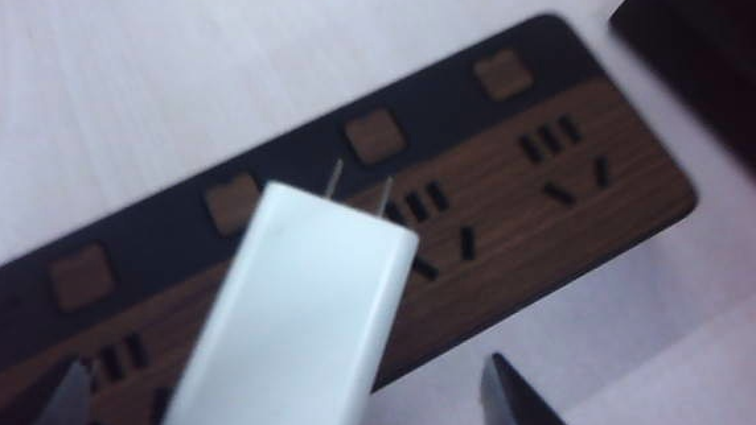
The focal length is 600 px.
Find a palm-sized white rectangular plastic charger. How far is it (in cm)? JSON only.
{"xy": [278, 376], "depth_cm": 10.2}
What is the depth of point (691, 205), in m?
0.159
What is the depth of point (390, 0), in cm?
22.1
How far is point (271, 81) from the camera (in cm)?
20.9
